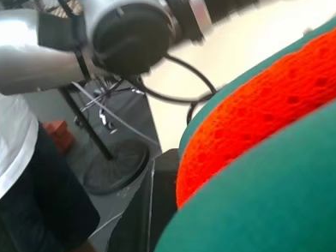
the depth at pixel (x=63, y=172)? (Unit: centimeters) Its depth is about 84.9 centimeters.
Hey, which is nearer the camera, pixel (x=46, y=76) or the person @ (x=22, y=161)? Pixel (x=46, y=76), it seems.
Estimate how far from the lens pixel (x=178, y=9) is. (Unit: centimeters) Roughly 25.7 centimeters from the viewpoint.
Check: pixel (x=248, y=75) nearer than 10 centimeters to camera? yes
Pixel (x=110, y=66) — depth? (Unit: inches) It's 10.5 inches away.
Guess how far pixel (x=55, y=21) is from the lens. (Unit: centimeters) Somewhere near 26.3 centimeters.
